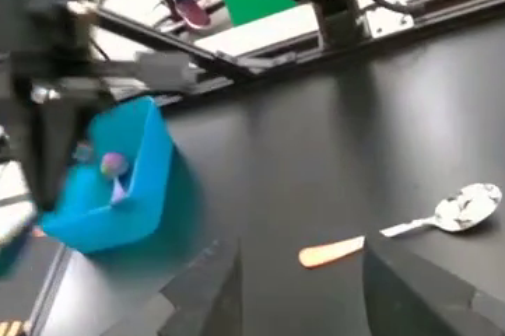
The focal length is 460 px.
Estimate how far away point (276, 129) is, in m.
0.554
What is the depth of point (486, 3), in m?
0.546
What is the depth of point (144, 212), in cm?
49.3
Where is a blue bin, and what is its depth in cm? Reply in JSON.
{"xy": [93, 226], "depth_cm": 48.8}
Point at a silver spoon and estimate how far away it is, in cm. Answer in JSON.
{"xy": [462, 212], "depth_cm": 35.9}
